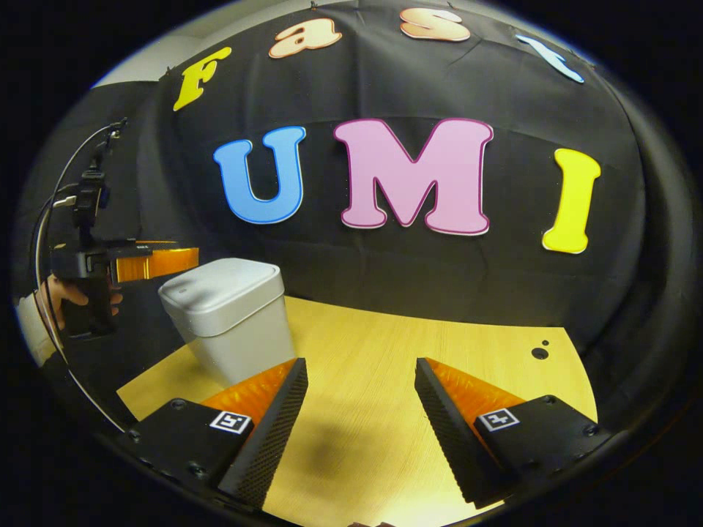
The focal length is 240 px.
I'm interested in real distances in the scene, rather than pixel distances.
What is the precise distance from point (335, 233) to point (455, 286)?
35.5cm

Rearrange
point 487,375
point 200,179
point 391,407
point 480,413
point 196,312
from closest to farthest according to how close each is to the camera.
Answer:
point 480,413 < point 196,312 < point 391,407 < point 487,375 < point 200,179

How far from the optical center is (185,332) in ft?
1.02

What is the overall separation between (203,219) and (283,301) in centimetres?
53.5

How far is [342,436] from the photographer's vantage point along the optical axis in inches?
12.31

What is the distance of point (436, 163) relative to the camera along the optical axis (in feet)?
1.41

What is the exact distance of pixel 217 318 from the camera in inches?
11.08

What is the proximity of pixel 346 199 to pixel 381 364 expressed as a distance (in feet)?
1.49

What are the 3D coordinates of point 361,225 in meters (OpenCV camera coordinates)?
(0.024, -0.105, 0.568)

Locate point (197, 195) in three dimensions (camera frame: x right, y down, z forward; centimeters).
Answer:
(-51.6, -26.5, 63.4)

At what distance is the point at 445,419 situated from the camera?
0.08 meters

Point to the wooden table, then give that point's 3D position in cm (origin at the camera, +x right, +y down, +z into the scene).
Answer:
(384,345), at (8.5, 24.0, 57.2)

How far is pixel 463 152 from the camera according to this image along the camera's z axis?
0.40m

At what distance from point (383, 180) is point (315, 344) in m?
0.49

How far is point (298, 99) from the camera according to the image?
45.3 centimetres

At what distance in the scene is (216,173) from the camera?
58.6cm

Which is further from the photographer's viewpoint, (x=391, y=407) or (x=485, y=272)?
(x=485, y=272)

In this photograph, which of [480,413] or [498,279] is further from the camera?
[498,279]

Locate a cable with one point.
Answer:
(37, 234)
